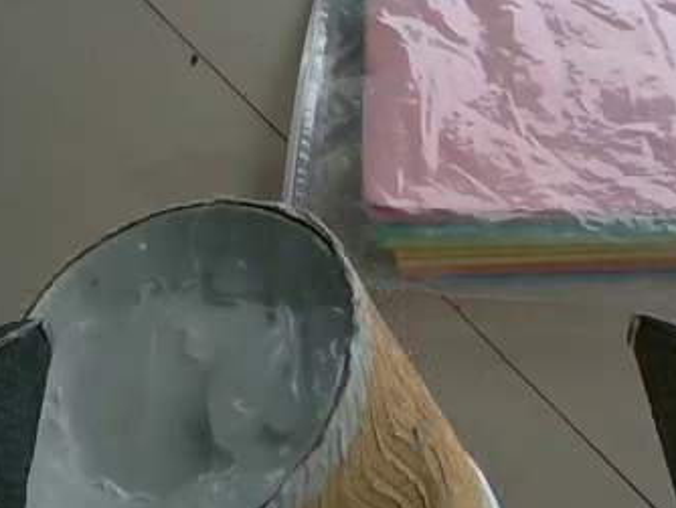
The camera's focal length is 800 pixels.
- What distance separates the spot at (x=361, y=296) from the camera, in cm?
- The camera is 10.1 centimeters from the spot at (x=361, y=296).
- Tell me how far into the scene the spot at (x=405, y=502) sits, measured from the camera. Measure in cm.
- 10.3 centimeters from the camera.
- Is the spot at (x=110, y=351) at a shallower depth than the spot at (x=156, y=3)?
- Yep.
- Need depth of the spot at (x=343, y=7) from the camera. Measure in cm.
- Maybe 24.7 centimeters.
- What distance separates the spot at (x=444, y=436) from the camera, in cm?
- 11.7 centimeters, roughly.
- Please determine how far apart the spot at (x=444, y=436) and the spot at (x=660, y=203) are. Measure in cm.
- Straight line: 9.9 centimeters.
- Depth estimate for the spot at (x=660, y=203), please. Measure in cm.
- It's about 18.7 centimeters away.
